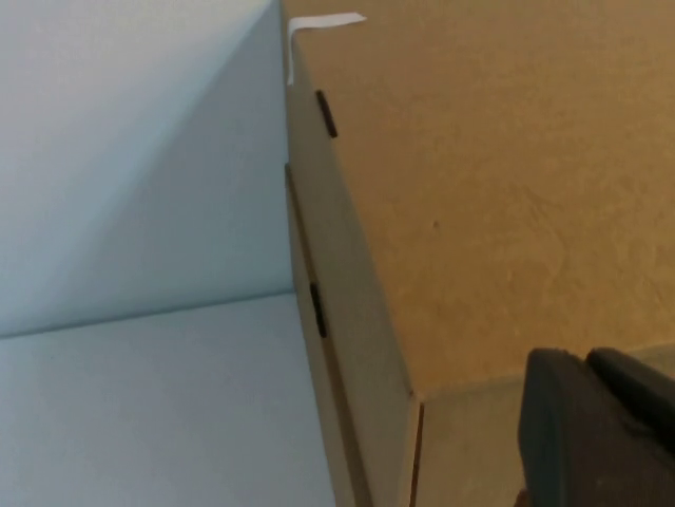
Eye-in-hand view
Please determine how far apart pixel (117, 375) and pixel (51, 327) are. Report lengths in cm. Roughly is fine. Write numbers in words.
ten centimetres
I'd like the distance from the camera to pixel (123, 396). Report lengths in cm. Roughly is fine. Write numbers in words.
fifty-five centimetres
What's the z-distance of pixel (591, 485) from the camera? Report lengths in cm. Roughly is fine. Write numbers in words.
seven centimetres
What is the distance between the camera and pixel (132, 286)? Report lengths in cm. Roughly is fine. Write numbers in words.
sixty centimetres
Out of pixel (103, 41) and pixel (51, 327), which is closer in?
pixel (103, 41)
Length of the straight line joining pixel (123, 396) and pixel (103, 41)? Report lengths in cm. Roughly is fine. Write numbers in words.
twenty-nine centimetres
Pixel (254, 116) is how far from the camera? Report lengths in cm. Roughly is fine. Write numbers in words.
fifty-two centimetres
